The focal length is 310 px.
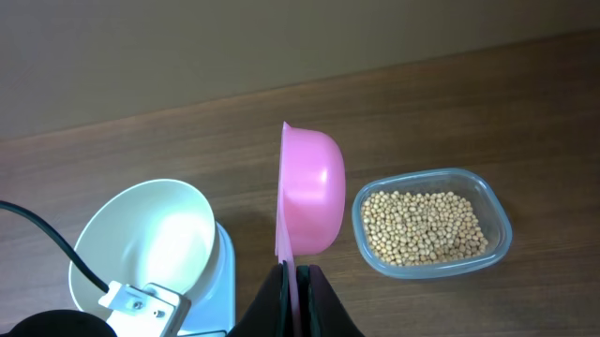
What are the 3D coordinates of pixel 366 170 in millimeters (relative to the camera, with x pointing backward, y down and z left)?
(-469, 5, -107)

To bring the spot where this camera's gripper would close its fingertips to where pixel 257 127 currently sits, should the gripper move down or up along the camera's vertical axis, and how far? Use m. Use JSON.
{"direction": "up", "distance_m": 0.107}

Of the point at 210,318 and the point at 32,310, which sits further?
the point at 32,310

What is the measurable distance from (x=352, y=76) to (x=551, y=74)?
34.3cm

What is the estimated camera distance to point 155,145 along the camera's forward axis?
1.853ft

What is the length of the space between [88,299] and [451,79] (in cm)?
63.3

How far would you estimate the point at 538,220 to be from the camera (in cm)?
38.9

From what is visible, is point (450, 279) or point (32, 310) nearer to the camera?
point (450, 279)

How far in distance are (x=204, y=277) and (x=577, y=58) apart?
70.6cm

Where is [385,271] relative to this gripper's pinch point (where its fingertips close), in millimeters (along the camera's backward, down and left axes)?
(-222, 73, -93)

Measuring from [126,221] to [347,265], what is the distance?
0.952 feet

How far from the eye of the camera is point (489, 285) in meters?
0.35

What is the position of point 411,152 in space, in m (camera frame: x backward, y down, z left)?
(-0.476, -0.025, -0.179)

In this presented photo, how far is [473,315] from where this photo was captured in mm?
341

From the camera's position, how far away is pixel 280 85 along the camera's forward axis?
23.78 inches

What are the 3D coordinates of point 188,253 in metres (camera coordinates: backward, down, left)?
(-0.393, 0.111, 0.140)

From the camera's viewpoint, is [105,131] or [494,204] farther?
[105,131]

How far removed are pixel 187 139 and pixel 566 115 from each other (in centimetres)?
63.4

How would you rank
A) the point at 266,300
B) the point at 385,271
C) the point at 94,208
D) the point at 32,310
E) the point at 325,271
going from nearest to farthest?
the point at 266,300, the point at 385,271, the point at 325,271, the point at 32,310, the point at 94,208

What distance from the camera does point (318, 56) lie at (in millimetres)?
559

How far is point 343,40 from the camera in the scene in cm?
53.9

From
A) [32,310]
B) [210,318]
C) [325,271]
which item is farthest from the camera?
[32,310]

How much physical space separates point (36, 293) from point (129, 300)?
0.978 feet

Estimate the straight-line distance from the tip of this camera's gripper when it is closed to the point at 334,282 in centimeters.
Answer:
31.3

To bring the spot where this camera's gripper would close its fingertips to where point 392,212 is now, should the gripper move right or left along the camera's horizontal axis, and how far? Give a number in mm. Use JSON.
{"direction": "right", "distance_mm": 114}

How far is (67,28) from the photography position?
46.7 centimetres

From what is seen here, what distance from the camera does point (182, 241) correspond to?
1.317 feet
